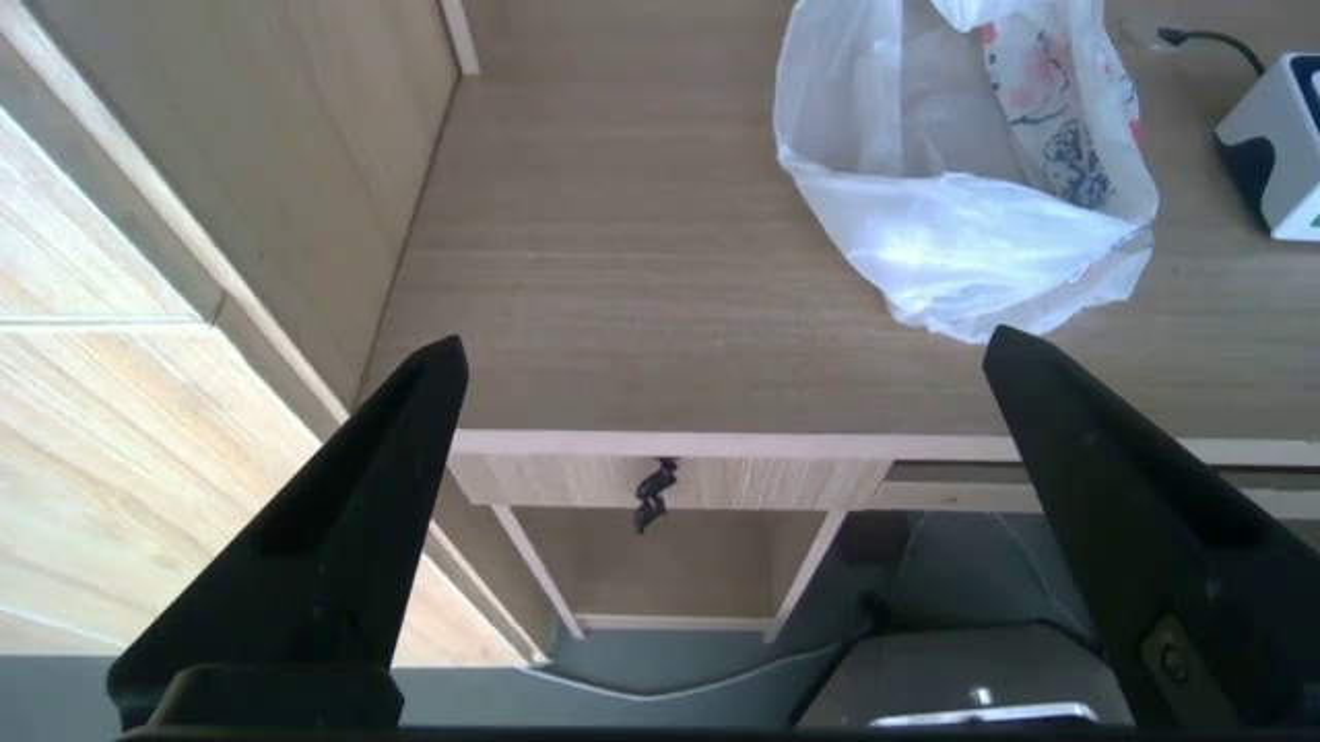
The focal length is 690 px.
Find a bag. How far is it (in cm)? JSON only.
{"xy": [960, 130], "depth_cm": 51.4}
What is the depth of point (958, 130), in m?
0.514
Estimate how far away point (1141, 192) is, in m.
0.388
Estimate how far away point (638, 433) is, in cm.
38.3
